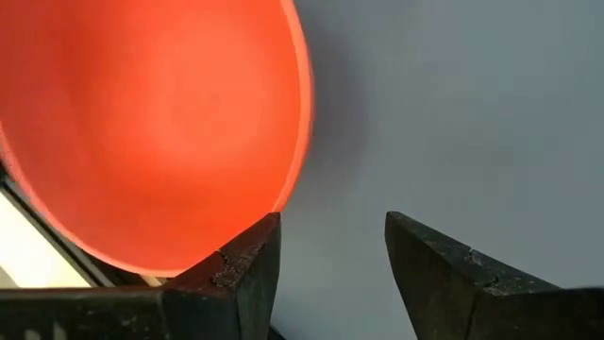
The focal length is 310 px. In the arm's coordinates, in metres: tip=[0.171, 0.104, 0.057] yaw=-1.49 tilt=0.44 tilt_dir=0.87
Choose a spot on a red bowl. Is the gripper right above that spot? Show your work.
Red bowl: at (156, 117)
Where the gripper would land: (361, 200)
Error right in the image: about -0.113 m
Error up in the image: about 0.048 m
Image right, in the arm's axes = (cos(yaw), sin(yaw)) = (cos(-1.49), sin(-1.49)) = (0.081, -0.997)
Image up, in the arm's axes = (-sin(yaw), cos(yaw)) = (0.997, 0.081)
Move = error right * image right + error up * image up = -0.113 * (0.081, -0.997) + 0.048 * (0.997, 0.081) = (0.039, 0.117) m
New position = tip + move = (0.171, 0.104) + (0.039, 0.117) = (0.210, 0.221) m
Distance to move = sqrt(0.039^2 + 0.117^2) = 0.123 m
Lined up (within 0.02 m)? 0.123 >= 0.02, so no
